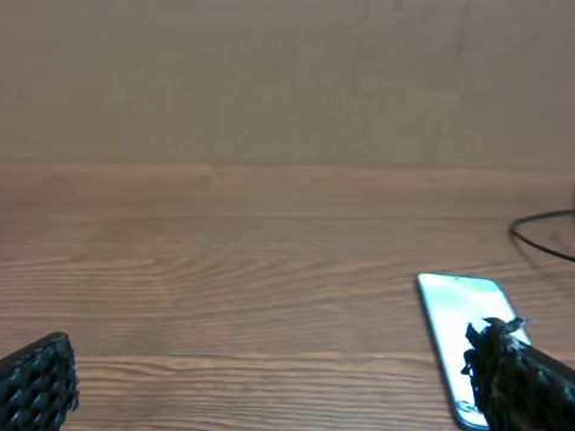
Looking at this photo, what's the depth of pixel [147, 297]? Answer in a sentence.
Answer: It's 34.4 centimeters away.
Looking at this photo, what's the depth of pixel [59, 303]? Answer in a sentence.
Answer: It's 32.8 centimeters away.
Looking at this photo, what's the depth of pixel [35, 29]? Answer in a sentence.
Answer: It's 50.0 centimeters away.
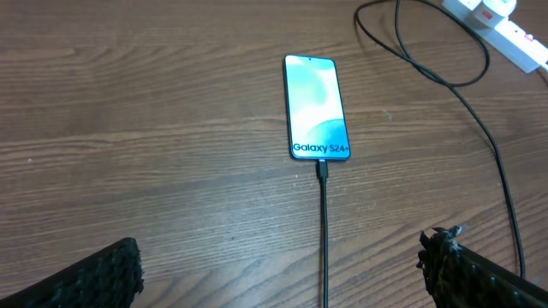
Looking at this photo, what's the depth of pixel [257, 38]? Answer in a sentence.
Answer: It's 40.2 centimeters away.
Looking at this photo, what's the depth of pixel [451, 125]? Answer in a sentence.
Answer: It's 40.7 centimeters away.
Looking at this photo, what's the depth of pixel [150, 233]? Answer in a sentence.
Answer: It's 26.9 centimeters away.
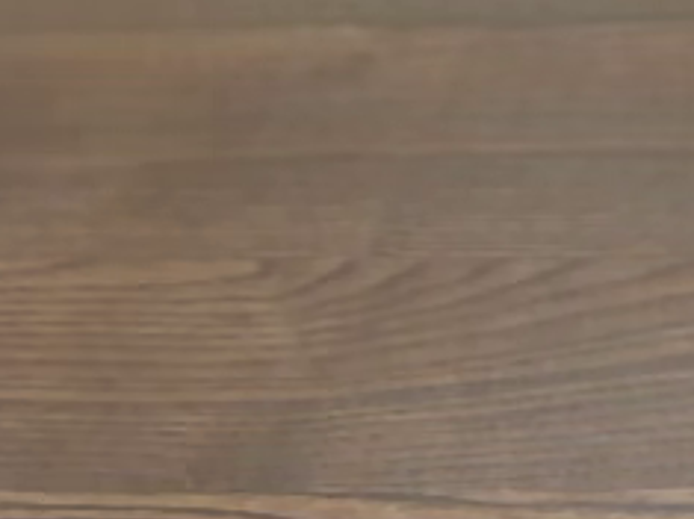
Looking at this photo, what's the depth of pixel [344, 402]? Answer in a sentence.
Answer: It's 34.3 centimeters away.
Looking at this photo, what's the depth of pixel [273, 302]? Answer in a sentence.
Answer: It's 39.1 centimeters away.
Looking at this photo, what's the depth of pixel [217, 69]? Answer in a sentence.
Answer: It's 57.1 centimeters away.
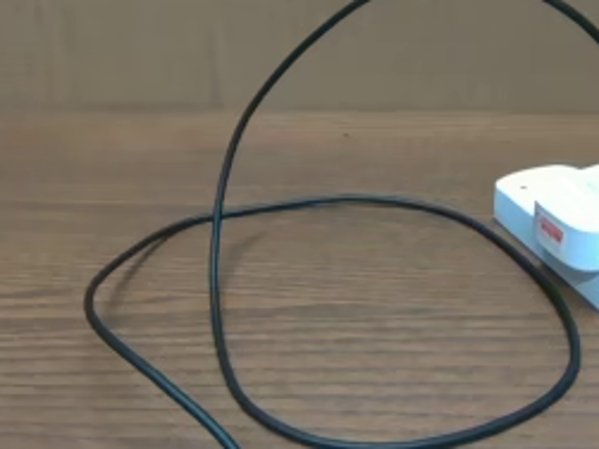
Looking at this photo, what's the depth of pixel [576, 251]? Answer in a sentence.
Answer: It's 38.1 centimeters away.
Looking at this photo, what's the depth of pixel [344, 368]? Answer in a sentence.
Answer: It's 37.5 centimeters away.
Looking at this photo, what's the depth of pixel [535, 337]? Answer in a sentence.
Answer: It's 38.5 centimeters away.
